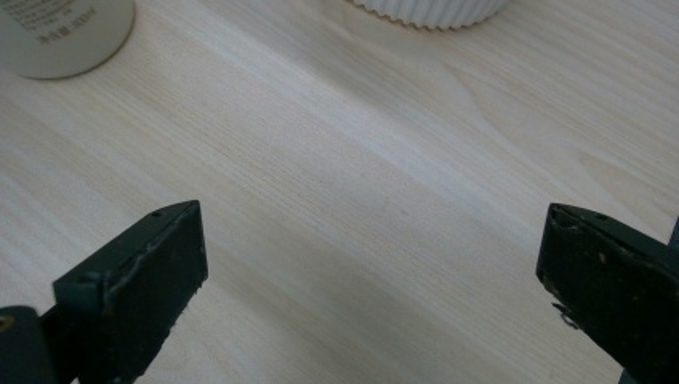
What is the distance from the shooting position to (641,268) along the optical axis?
6.5 centimetres

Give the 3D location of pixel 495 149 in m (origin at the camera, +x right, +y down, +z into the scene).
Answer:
(0.084, -0.023, 0.186)

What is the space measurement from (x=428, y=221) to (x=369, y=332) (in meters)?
0.06

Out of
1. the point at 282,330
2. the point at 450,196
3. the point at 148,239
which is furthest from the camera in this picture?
the point at 450,196

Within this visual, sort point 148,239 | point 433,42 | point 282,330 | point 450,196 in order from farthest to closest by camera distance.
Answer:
point 433,42
point 450,196
point 282,330
point 148,239

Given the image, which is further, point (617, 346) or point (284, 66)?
point (284, 66)

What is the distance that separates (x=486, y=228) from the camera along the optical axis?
17.3cm

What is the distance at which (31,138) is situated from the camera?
170mm

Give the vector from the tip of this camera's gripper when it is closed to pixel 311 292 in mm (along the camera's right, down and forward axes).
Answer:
(-21, 39, 46)

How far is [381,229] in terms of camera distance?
169 mm

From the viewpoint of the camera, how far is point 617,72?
0.21 meters

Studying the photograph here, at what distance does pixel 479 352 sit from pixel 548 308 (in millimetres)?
41

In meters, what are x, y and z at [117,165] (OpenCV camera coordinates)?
(-0.108, -0.013, 0.169)

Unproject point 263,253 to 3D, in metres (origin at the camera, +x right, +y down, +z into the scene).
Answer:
(-0.035, 0.029, 0.162)

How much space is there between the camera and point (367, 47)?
198 mm

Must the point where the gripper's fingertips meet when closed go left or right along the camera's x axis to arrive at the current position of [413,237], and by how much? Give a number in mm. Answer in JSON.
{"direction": "right", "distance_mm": 28}

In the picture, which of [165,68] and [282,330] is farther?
[165,68]

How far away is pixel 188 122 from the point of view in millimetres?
178

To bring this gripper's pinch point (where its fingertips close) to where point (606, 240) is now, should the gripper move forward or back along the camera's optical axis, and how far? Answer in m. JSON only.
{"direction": "back", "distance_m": 0.040}

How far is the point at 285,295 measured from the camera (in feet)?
0.52

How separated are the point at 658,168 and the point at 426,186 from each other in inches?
5.20

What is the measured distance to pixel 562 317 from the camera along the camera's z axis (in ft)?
0.54

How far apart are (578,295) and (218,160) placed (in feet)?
0.50

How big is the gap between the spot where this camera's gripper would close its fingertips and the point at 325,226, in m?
0.06

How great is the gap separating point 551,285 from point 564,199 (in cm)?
11.4

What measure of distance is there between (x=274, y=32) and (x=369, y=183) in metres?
0.10

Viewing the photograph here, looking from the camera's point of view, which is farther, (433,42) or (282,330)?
(433,42)
